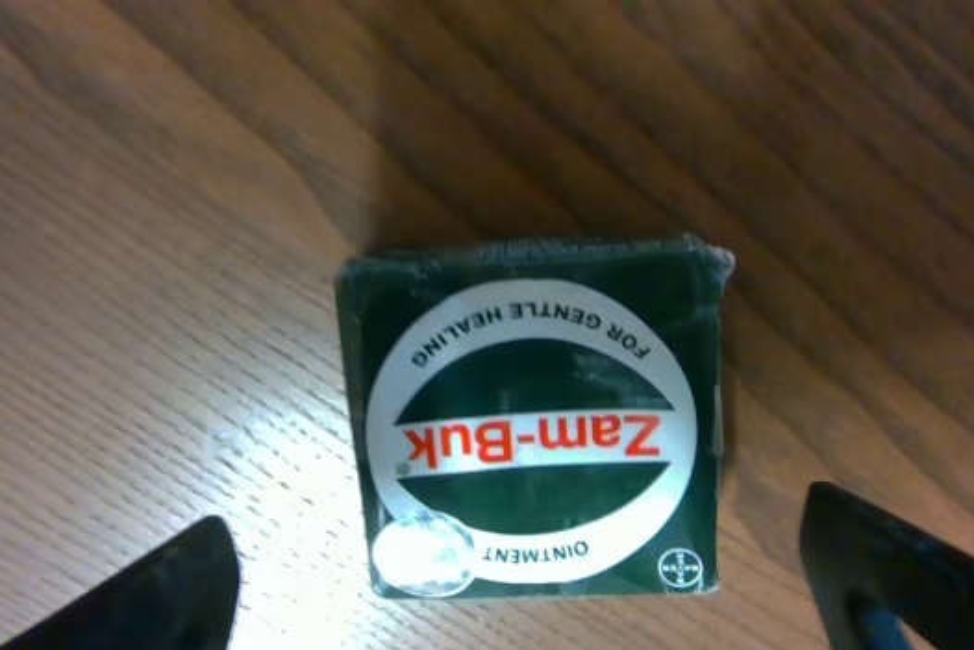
- Aim at the packet at (530, 345) image vertical direction: up
- the packet at (530, 345) distance along gripper axis (millimeters): 19
- left/right shift for the packet at (530, 345) (millimeters; count right as positive): 5
